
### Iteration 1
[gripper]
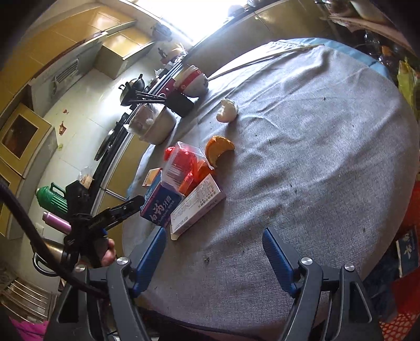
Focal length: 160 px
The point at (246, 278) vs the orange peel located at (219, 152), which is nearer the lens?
The point at (246, 278)

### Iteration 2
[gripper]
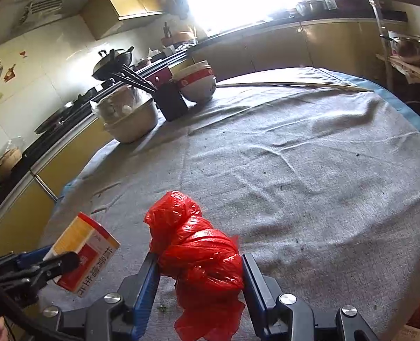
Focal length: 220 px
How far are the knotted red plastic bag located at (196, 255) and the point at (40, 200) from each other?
72.2 centimeters
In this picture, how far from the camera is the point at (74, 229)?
19.5 centimeters
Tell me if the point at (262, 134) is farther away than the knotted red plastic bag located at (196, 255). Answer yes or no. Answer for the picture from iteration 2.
Yes
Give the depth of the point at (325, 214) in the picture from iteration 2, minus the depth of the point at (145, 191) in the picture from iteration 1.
-30.4 centimeters
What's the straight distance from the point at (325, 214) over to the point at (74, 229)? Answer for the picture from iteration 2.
26.0 centimeters
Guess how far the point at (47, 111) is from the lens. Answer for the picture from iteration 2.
103.9 centimeters
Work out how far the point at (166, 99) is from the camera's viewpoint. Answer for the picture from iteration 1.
51.9 centimeters
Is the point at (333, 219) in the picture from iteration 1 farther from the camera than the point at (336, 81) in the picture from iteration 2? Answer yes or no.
No
